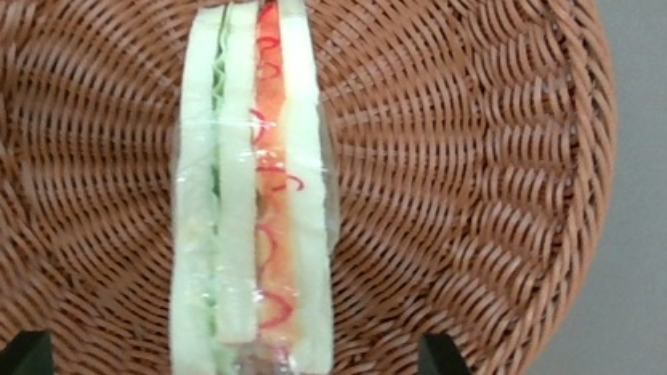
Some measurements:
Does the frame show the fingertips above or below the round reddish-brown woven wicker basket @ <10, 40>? In the frame, the fingertips are below the round reddish-brown woven wicker basket @ <10, 40>.
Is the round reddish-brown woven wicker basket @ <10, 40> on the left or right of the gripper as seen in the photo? Easy: left.
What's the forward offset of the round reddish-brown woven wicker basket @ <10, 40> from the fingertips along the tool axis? The round reddish-brown woven wicker basket @ <10, 40> is 0.126 metres ahead.
